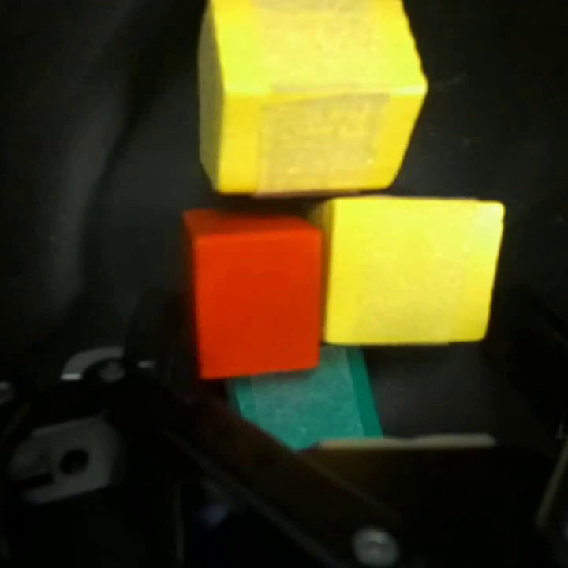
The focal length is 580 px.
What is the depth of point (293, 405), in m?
0.141
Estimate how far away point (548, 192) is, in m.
0.152
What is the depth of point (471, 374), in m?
0.166
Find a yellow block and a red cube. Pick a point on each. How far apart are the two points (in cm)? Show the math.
Yellow block: at (412, 271), depth: about 13.2 cm
Red cube: at (258, 297), depth: about 12.9 cm
Difference in the image plane: about 3.6 cm
Depth difference = 13.2 - 12.9 = 0.3 cm
Total distance = sqrt(difference in the image plane^2 + depth difference^2) = sqrt(3.6^2 + 0.3^2) = 3.6 cm
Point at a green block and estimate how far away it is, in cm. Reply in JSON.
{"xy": [315, 403], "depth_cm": 14.1}
